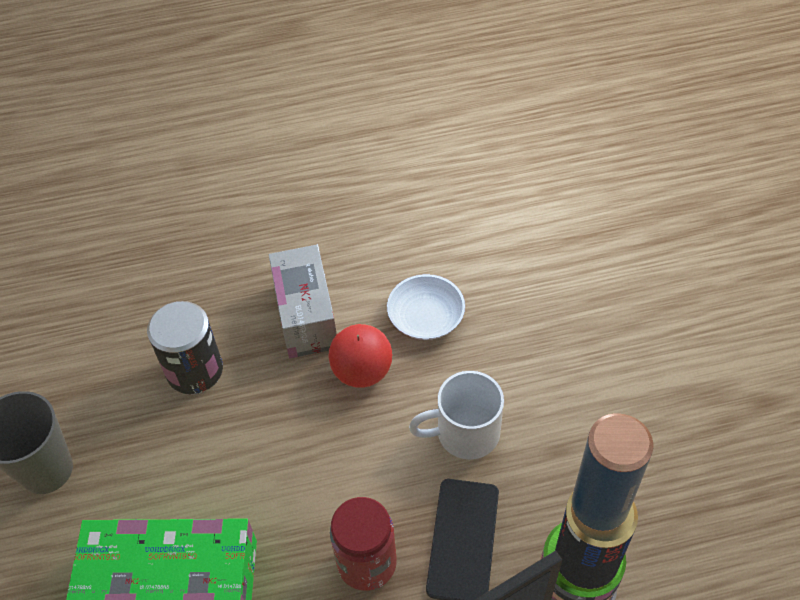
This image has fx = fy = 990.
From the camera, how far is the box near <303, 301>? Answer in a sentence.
Its depth is about 126 cm.
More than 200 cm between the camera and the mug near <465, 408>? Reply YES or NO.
NO
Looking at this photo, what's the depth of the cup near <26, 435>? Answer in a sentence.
It's 120 cm away.
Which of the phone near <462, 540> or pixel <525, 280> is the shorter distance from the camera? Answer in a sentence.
The closer one is the phone near <462, 540>.
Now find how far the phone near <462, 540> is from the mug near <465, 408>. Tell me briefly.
About 17 cm.
